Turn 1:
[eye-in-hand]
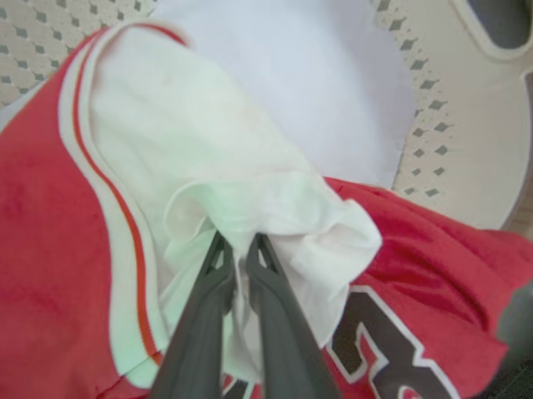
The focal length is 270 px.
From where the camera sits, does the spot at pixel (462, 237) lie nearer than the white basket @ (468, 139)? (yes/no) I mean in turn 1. yes
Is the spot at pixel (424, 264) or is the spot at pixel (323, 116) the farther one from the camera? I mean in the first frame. the spot at pixel (323, 116)
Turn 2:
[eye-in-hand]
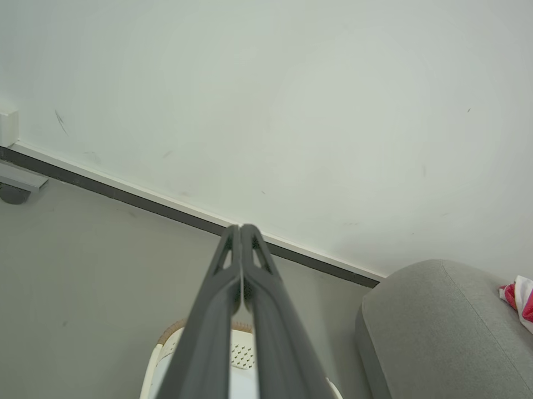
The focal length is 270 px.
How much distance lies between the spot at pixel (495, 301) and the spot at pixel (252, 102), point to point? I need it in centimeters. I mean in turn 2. 62.5 cm
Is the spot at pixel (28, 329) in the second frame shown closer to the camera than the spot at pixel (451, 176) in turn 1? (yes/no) no
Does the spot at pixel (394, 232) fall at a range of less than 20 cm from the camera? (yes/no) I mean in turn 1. yes
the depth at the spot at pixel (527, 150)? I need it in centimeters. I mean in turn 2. 72.8 cm
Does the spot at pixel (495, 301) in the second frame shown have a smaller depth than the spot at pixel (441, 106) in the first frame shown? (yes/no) no
